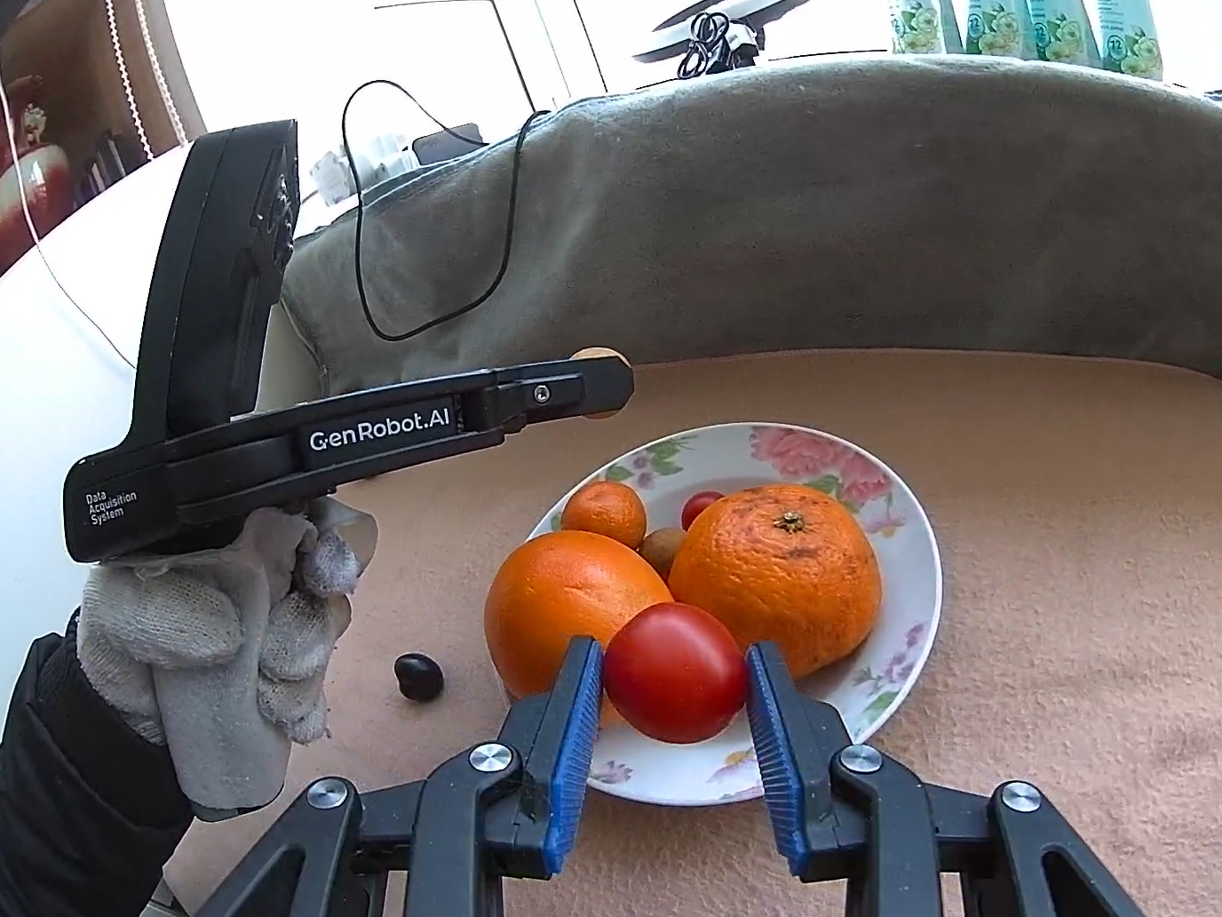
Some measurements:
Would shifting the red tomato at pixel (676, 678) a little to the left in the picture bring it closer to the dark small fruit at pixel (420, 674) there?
yes

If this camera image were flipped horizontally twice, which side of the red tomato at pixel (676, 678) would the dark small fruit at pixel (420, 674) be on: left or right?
left

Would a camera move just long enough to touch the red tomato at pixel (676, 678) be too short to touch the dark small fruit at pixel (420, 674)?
yes

